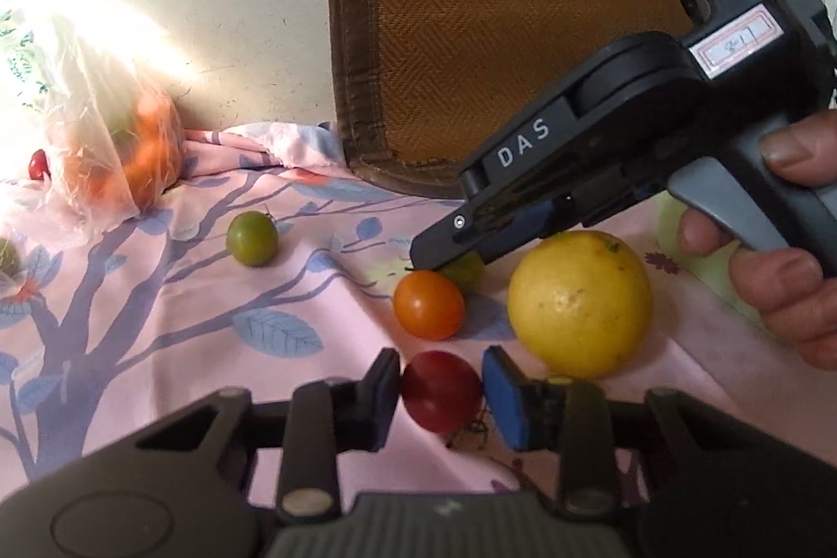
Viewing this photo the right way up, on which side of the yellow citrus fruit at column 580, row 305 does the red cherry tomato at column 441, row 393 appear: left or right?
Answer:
Left.
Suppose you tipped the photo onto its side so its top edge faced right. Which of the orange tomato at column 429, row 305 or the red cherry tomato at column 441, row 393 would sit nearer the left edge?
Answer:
The red cherry tomato.
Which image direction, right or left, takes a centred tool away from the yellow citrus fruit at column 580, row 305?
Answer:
Left.
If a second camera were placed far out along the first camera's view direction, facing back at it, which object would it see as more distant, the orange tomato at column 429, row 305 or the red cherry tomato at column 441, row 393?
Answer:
The red cherry tomato.
